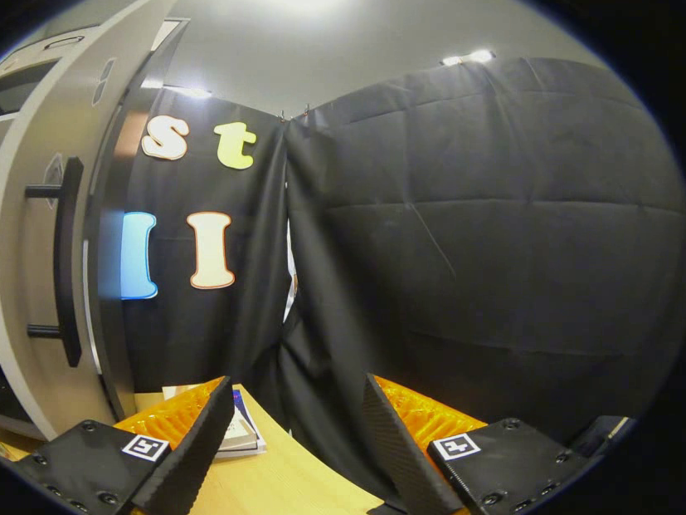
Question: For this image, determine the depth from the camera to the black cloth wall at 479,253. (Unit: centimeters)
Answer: 57.2cm.

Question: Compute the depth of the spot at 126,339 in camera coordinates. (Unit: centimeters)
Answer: 60.7cm.

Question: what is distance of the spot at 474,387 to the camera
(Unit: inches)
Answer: Somewhere near 21.2in.

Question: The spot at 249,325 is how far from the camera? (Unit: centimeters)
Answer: 99.8cm, roughly.

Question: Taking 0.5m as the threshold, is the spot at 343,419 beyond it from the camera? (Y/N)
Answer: Y

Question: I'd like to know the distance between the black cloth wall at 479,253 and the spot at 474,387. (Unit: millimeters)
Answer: 373mm or so.

